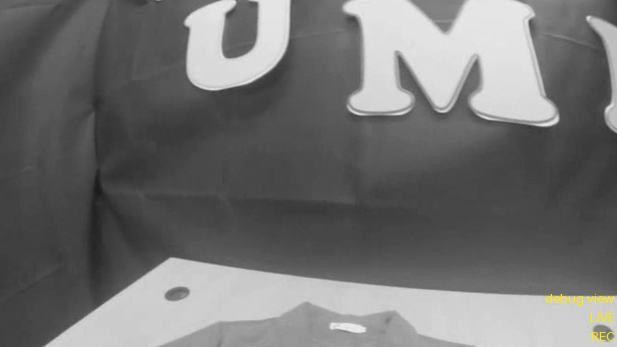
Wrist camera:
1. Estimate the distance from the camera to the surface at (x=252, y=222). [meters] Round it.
Roughly 0.59 metres.
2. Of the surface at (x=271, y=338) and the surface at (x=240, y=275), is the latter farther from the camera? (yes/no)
Yes.
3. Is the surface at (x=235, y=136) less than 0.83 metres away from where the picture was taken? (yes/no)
Yes.
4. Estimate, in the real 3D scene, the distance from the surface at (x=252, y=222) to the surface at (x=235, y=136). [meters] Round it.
Roughly 0.20 metres.
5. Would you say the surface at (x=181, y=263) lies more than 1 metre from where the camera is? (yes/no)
No.
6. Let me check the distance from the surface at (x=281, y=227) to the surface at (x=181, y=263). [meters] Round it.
Roughly 0.28 metres.
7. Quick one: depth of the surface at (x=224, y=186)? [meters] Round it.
Roughly 0.60 metres.
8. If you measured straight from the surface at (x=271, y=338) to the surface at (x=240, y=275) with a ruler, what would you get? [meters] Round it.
Roughly 0.24 metres.
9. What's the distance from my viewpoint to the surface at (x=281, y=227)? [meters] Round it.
Roughly 0.56 metres.
